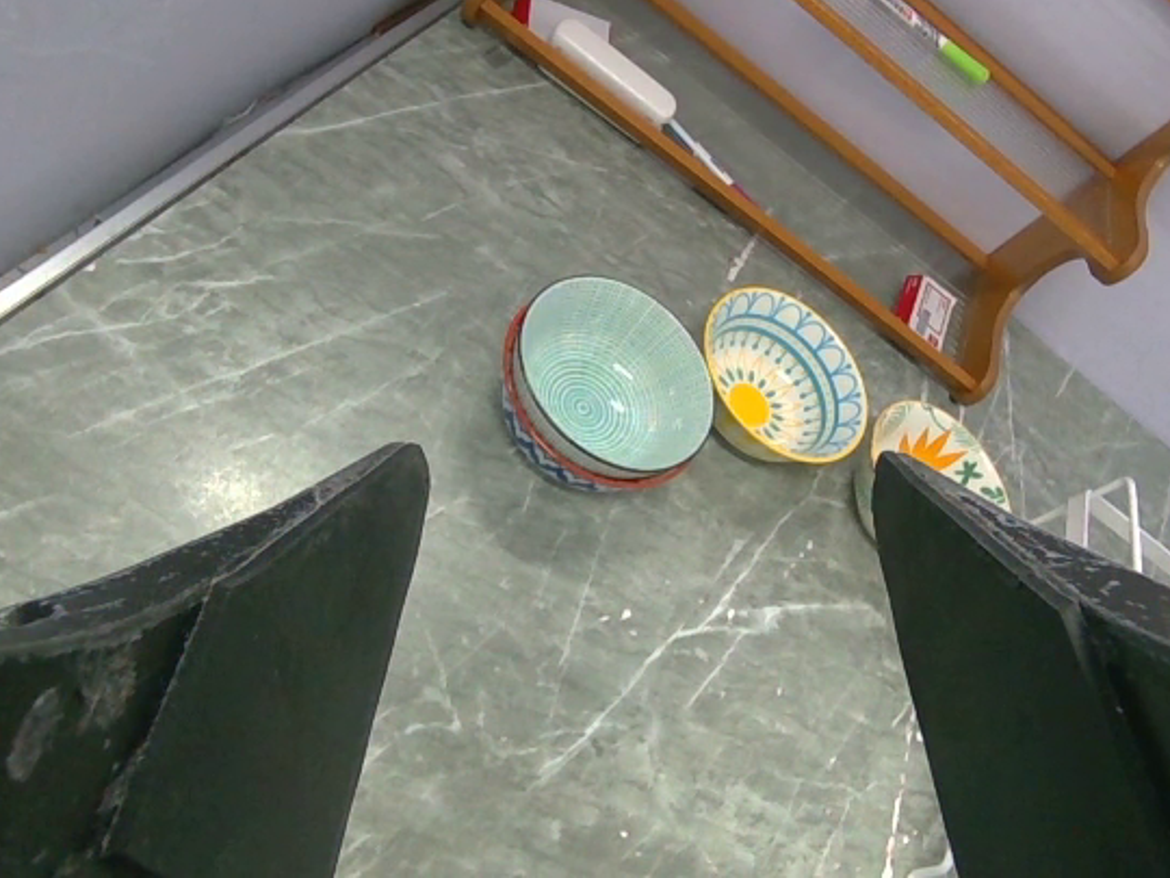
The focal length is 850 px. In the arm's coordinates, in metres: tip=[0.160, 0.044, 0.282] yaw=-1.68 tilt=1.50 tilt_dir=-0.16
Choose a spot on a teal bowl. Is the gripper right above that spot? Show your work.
Teal bowl: at (616, 373)
Going straight down, the gripper lands at: (306, 742)
Error right in the picture ≈ 0.107 m
Error up in the picture ≈ 0.191 m
Picture right, in the arm's axes = (cos(yaw), sin(yaw)) = (cos(-1.68), sin(-1.68)) = (-0.109, -0.994)
Picture up, in the arm's axes = (-sin(yaw), cos(yaw)) = (0.994, -0.109)
Move = error right × picture right + error up × picture up = 0.107 × (-0.109, -0.994) + 0.191 × (0.994, -0.109) = (0.178, -0.127) m
New position = tip + move = (0.160, 0.044) + (0.178, -0.127) = (0.338, -0.083) m
Distance to move = √(0.178² + (-0.127)²) = 0.219 m
Lined up (within 0.02 m)? 0.219 ≥ 0.02, so no
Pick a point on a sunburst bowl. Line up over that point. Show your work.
Sunburst bowl: at (789, 384)
Going straight down, the gripper lands at: (306, 742)
Error right in the picture ≈ 0.251 m
Error up in the picture ≈ 0.249 m
Picture right, in the arm's axes = (cos(yaw), sin(yaw)) = (cos(-1.68), sin(-1.68)) = (-0.109, -0.994)
Picture up, in the arm's axes = (-sin(yaw), cos(yaw)) = (0.994, -0.109)
Move = error right × picture right + error up × picture up = 0.251 × (-0.109, -0.994) + 0.249 × (0.994, -0.109) = (0.220, -0.277) m
New position = tip + move = (0.160, 0.044) + (0.220, -0.277) = (0.380, -0.233) m
Distance to move = √(0.220² + (-0.277)²) = 0.354 m
Already lined up (within 0.02 m)? 0.354 ≥ 0.02, so no
